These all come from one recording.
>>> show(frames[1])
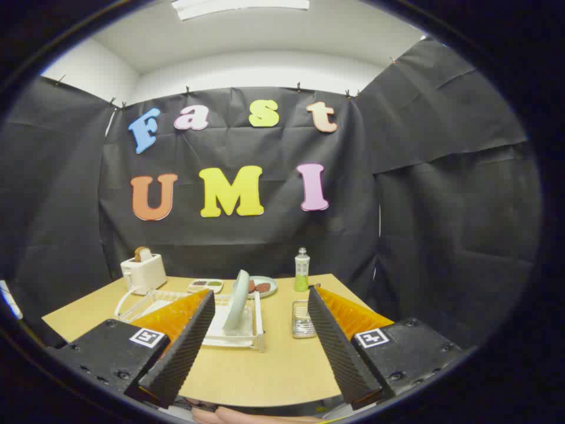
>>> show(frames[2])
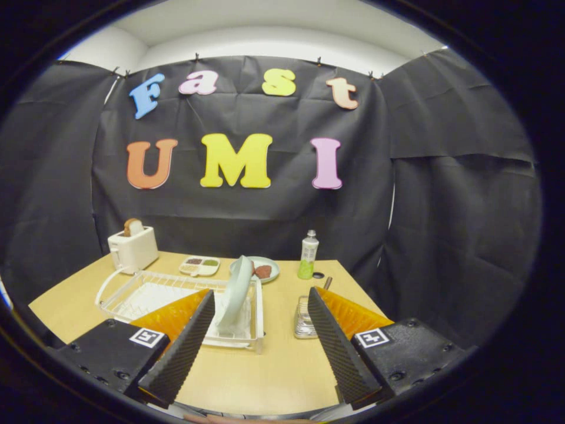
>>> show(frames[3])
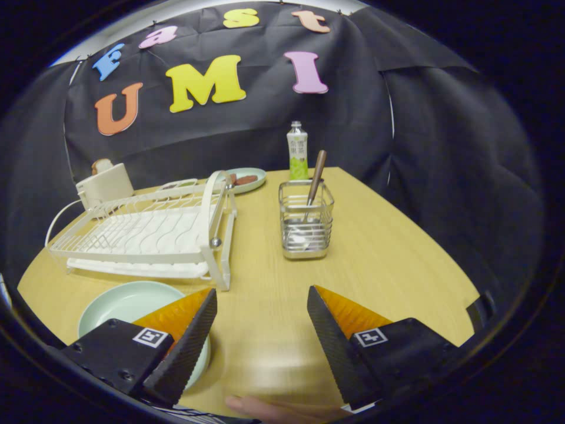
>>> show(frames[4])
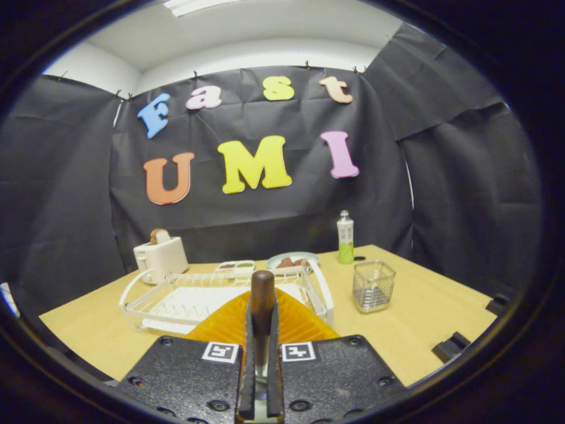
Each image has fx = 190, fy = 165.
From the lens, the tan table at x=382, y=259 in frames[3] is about 26 centimetres away.
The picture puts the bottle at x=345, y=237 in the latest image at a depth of 63 centimetres.
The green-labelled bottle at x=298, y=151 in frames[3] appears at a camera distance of 50 centimetres.
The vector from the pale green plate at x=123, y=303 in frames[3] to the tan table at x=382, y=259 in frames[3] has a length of 40 centimetres.
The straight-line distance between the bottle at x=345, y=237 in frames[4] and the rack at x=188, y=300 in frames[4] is 54 centimetres.
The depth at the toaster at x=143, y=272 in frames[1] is 56 centimetres.
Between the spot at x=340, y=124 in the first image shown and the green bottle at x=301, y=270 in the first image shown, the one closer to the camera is the green bottle at x=301, y=270 in the first image shown.
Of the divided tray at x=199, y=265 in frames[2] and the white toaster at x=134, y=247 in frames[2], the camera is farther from the divided tray.
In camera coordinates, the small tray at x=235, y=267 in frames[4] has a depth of 69 centimetres.
